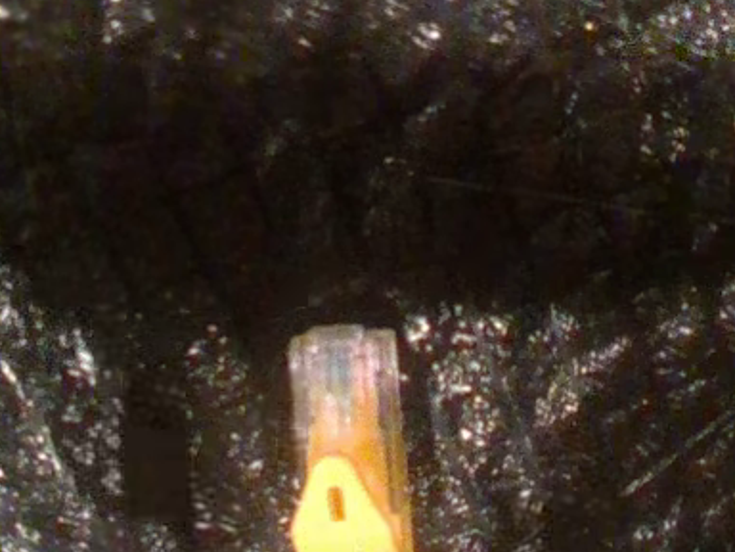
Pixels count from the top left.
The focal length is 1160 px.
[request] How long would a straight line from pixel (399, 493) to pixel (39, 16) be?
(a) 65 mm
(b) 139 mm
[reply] (a) 65 mm
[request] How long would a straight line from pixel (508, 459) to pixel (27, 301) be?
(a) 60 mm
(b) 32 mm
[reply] (a) 60 mm
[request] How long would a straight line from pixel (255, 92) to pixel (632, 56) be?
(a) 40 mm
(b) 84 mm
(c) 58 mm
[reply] (a) 40 mm
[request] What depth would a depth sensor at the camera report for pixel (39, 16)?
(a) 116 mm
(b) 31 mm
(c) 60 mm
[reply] (a) 116 mm
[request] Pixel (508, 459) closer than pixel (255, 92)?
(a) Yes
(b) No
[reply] (b) No
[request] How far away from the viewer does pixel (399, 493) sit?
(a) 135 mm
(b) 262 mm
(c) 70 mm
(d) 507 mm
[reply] (a) 135 mm
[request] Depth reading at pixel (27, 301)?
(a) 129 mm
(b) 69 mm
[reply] (a) 129 mm
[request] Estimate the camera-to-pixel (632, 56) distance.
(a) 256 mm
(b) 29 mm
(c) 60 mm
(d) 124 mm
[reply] (d) 124 mm
